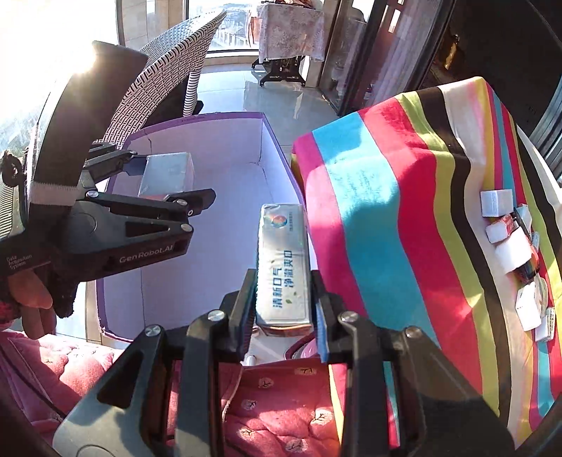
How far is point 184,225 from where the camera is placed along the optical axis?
111 millimetres

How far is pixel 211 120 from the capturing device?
313 mm

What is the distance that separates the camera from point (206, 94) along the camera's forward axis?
4.668 feet

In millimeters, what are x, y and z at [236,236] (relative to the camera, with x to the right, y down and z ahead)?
(-67, 24, 300)

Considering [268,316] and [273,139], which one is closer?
[268,316]

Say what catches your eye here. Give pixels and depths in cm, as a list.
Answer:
- pink quilted cushion (281, 404): 13.9 cm
- carton (196, 117): 30.4 cm
- striped cloth (386, 211): 18.1 cm

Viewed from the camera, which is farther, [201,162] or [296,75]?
[296,75]

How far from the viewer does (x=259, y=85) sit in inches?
60.46

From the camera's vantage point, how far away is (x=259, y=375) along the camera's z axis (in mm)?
171

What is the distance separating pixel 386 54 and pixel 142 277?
4.953ft

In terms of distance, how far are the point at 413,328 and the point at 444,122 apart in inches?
11.53

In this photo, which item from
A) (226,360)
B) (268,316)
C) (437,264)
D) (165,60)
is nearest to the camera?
(226,360)

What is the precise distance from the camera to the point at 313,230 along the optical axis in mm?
186

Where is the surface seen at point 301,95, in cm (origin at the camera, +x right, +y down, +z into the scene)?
(13.7, -96.8, 149.8)

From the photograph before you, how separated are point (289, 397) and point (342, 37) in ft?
6.214

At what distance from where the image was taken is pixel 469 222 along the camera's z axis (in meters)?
0.220

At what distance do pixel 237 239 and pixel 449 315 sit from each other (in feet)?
0.914

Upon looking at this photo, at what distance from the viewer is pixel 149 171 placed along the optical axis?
0.453 ft
